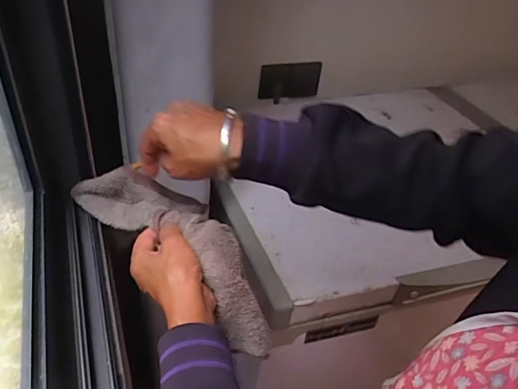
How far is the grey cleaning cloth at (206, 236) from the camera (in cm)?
51.3
